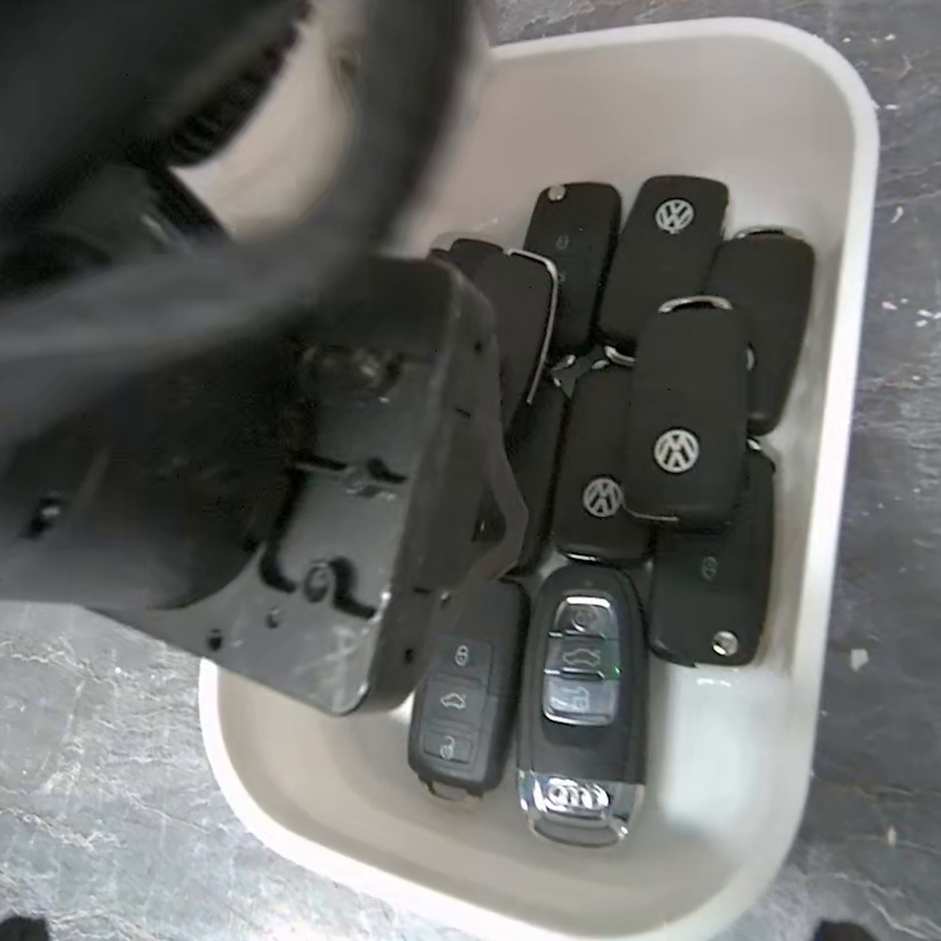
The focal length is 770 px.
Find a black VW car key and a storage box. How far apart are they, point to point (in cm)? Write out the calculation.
Black VW car key: at (690, 374), depth ≈ 23.5 cm
Storage box: at (736, 100), depth ≈ 24.7 cm
Difference in the image plane ≈ 8.5 cm
Depth difference = 24.7 - 23.5 = 1.2 cm
Distance = √(difference in the image plane² + depth difference²) = √(8.5² + 1.2²) = 8.6 cm
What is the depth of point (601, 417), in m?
0.26
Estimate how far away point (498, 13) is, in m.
0.36
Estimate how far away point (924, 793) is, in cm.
21.1
